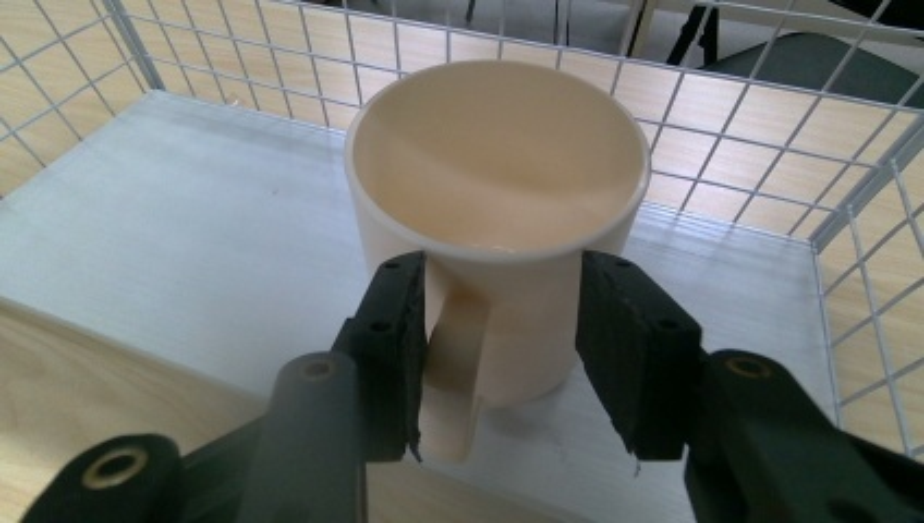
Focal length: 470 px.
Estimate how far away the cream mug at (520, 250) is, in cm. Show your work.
Actual size ≈ 11.5 cm
Opposite edges: (465, 62), (559, 382)
Size in the image = √((559 − 465)² + (382 − 62)²) = 334 px
Distance from the camera = focal length × actual size ÷ size in the image = 470 × 11.5 ÷ 334 = 16.2 cm
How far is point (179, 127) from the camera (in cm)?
28.6
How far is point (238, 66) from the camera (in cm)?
34.5
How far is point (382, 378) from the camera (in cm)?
7.1
